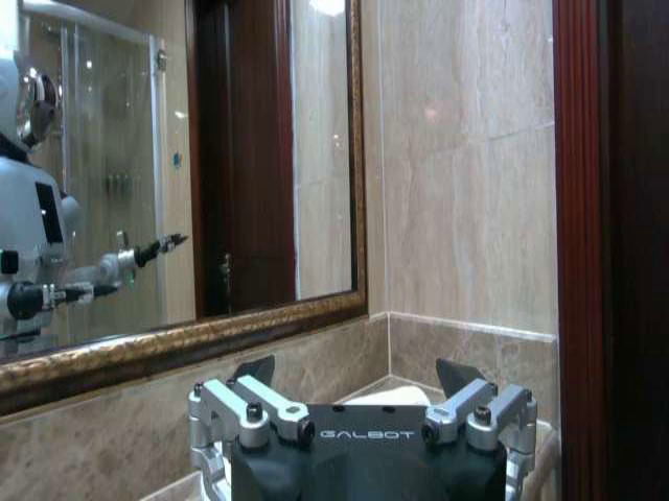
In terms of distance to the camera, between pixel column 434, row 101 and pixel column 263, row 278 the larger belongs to pixel column 263, row 278.
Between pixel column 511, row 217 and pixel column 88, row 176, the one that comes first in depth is pixel column 511, row 217.
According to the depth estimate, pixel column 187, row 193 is 1.70 m from the camera.
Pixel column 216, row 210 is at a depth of 1.60 m.
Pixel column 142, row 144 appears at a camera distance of 2.03 m.
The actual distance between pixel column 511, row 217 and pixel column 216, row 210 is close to 1.32 m.
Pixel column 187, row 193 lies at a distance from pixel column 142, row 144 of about 0.59 m.
